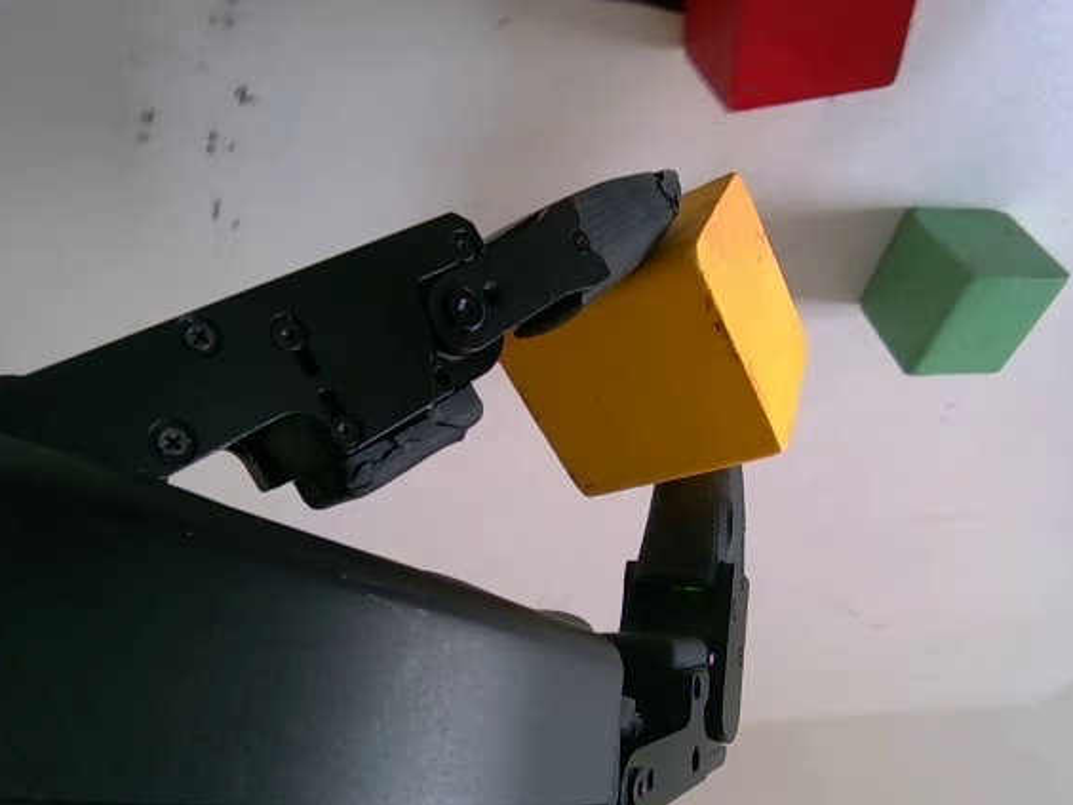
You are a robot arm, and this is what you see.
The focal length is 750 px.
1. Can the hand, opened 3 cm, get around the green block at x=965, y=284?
no
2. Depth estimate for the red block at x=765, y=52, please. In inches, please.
Close to 7.3 in.
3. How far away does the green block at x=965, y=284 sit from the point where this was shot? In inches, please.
It's 10.2 in away.
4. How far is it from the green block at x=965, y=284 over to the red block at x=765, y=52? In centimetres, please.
About 12.3 cm.
